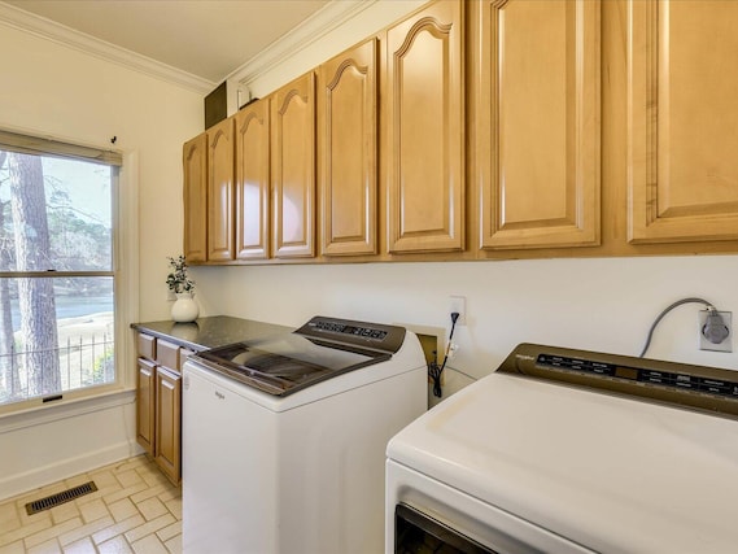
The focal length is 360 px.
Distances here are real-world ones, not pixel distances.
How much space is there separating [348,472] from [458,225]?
905mm

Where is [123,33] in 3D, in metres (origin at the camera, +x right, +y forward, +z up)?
(-1.51, 2.29, 1.51)

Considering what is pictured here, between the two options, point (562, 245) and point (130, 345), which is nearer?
point (562, 245)

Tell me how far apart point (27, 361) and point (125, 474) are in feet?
3.00

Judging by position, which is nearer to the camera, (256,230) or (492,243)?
(492,243)

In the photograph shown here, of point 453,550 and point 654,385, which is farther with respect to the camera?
point 654,385

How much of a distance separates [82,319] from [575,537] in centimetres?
293

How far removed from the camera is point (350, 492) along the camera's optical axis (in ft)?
4.04

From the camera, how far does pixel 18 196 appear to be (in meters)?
2.21

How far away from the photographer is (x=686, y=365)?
919 mm

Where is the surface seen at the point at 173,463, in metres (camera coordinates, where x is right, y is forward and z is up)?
(-1.10, 2.08, -1.05)

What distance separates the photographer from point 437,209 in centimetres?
119

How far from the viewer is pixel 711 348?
0.95m

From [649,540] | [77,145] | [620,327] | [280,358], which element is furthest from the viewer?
[77,145]

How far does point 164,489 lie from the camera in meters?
2.20

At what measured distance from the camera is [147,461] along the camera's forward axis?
254 cm

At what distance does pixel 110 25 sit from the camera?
2.22 m

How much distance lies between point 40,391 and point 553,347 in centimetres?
290

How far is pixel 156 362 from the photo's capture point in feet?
7.55

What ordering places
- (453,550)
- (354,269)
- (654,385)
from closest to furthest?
(453,550) → (654,385) → (354,269)

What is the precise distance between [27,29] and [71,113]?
0.46 m

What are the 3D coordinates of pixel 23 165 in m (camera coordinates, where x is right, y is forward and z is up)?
(-2.05, 2.23, 0.66)

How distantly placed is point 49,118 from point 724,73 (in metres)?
3.15
